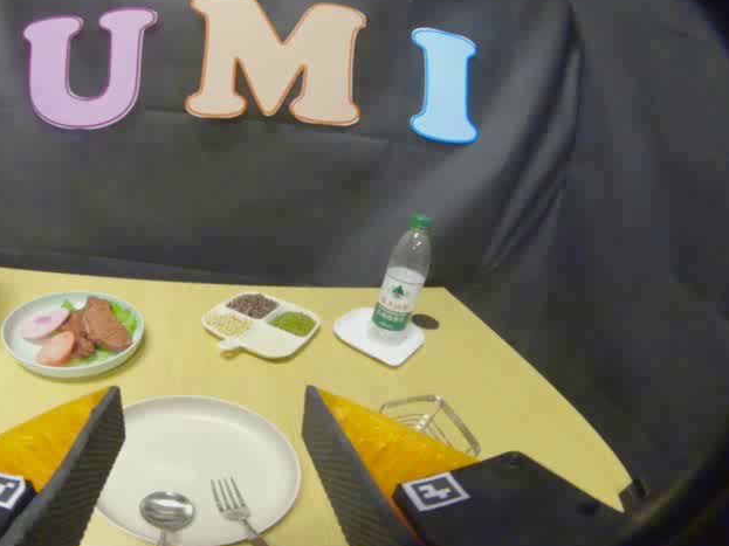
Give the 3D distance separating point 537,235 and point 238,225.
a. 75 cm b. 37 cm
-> a.
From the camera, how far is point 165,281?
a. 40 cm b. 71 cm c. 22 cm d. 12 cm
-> b.
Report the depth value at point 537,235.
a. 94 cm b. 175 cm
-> a.
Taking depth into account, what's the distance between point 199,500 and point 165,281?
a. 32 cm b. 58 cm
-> b.
